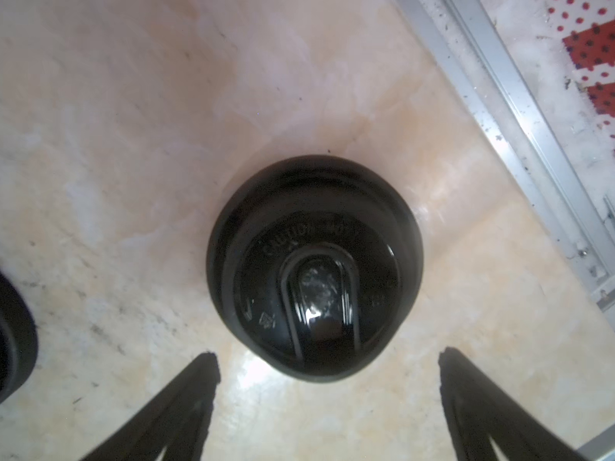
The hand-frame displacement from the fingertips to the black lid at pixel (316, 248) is 0.4 centimeters to the left, 3.9 centimeters up and 1.8 centimeters forward.
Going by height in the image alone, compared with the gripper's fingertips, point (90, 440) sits lower.
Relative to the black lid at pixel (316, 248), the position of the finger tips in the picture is lower.
